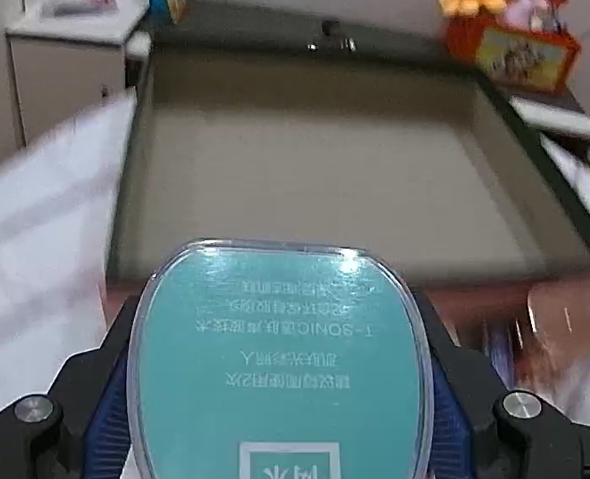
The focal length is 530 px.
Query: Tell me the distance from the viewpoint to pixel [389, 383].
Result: Roughly 9 centimeters.
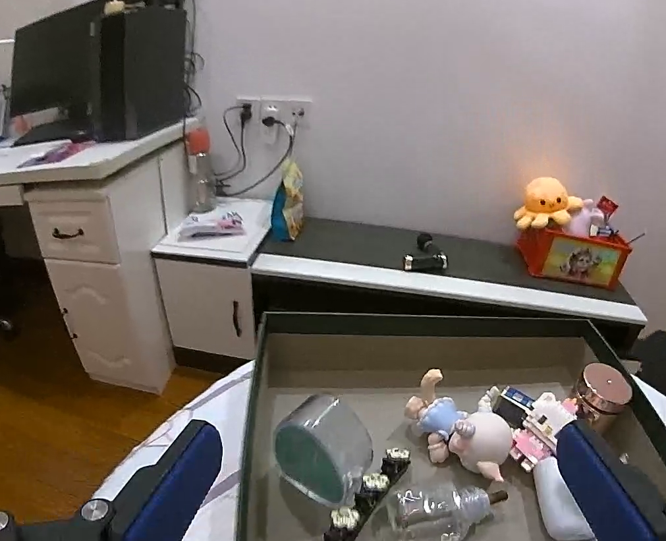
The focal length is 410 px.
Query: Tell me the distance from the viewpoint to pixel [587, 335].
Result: Roughly 30 centimeters.
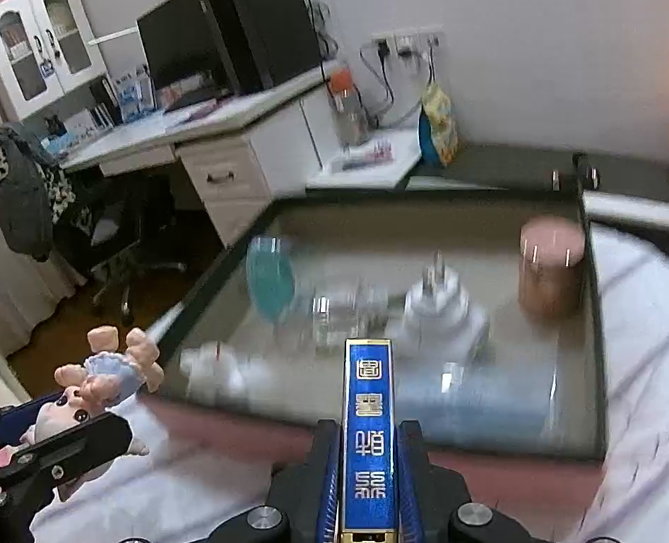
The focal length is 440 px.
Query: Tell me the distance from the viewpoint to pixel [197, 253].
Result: Roughly 210 centimeters.
